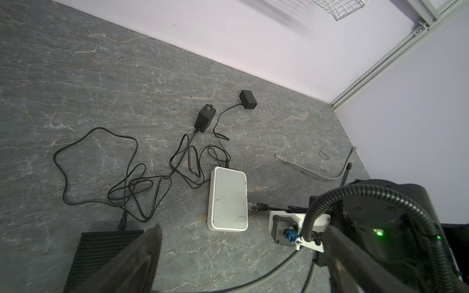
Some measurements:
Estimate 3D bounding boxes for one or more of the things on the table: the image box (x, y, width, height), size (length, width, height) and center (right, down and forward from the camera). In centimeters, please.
black power adapter: [194, 104, 22, 29], [3.2, 2.9, 5.6], [-6.6, -5.7, 36.5] cm

